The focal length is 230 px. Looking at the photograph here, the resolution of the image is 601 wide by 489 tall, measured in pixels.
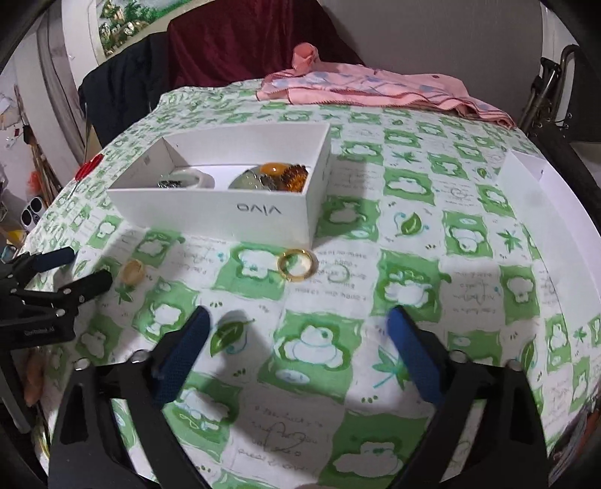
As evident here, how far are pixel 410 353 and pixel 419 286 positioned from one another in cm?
5.2

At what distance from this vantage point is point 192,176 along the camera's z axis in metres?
0.207

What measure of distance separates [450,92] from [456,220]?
0.515 m

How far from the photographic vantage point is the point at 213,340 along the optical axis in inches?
4.49

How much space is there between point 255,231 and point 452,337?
5.25 inches

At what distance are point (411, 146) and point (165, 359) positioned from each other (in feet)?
0.902

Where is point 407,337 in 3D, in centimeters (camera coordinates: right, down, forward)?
(4.6, 3.8, 8.5)

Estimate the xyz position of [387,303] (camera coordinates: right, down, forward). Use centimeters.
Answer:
(4.8, 3.1, 11.7)

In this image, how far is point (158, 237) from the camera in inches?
6.60

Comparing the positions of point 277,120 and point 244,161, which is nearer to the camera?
point 244,161

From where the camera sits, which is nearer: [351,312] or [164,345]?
[164,345]

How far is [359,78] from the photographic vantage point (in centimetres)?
36.1

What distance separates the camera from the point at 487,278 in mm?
115

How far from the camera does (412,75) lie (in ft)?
1.589

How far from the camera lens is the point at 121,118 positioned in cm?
63.4

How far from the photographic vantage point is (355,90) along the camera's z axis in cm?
30.1

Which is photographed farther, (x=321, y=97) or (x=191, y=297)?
(x=321, y=97)

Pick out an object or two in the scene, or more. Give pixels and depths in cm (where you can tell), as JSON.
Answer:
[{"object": "white cardboard divided box", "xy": [210, 211], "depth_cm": 13.7}, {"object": "thin gold-coloured metal ring", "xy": [298, 264]}]
